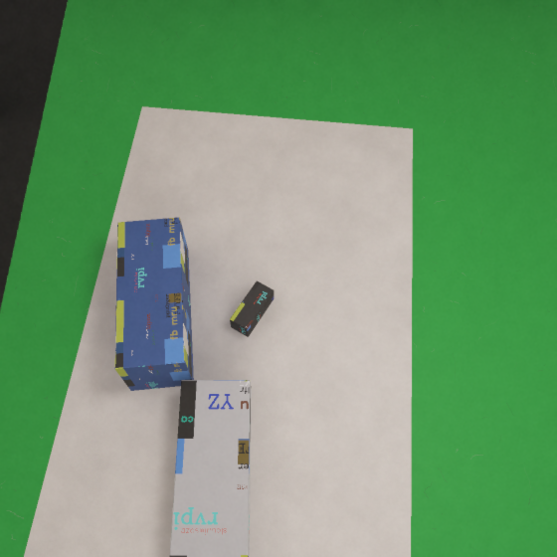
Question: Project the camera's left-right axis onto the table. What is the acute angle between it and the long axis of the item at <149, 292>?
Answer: 84 degrees

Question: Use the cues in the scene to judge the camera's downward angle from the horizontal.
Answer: 63 degrees

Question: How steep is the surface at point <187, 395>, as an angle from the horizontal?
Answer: 0 degrees

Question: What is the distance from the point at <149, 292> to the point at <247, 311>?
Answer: 12cm

